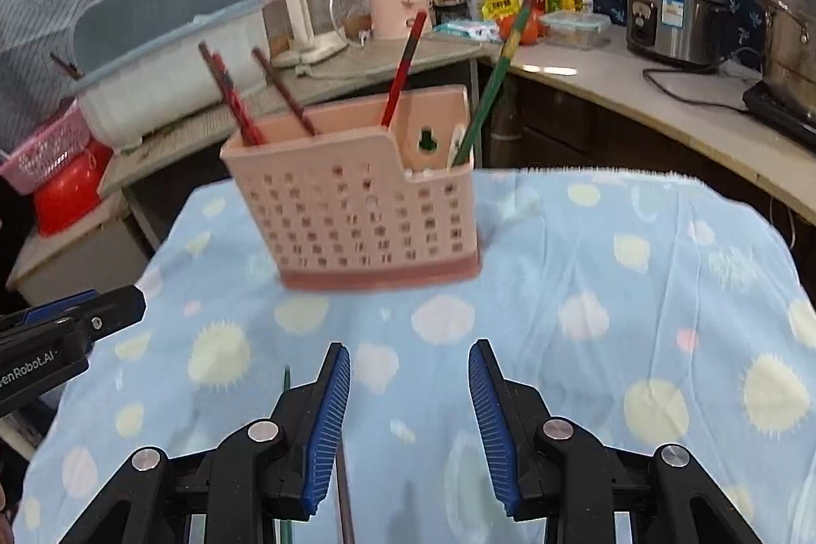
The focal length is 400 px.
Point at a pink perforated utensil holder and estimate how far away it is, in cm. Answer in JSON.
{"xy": [361, 204], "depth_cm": 29.1}
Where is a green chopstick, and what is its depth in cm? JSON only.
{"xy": [512, 41], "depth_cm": 24.7}
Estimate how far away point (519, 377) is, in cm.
26.0
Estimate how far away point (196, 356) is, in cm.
31.0
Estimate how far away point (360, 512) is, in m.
0.208
